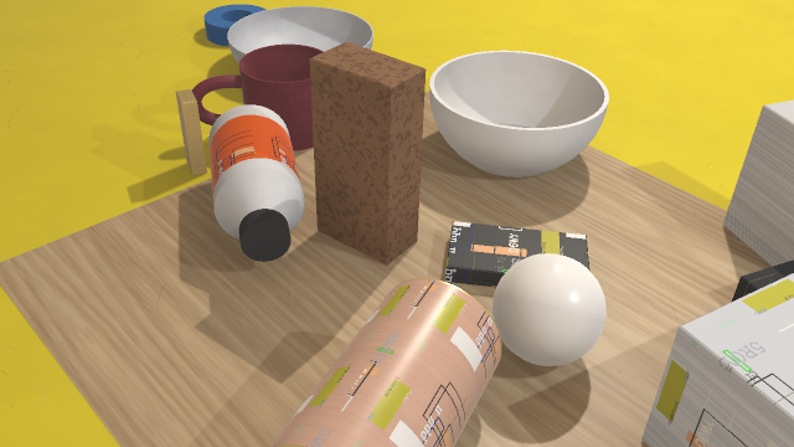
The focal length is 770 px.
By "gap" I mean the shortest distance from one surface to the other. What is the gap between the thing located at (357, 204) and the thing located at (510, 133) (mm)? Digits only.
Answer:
75
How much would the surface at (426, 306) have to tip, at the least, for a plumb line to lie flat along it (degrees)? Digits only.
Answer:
88
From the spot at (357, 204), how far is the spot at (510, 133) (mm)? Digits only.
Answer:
122
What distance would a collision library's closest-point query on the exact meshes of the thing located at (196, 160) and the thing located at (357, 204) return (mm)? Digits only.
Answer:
111
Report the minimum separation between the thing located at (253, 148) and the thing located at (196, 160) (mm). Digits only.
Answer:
9
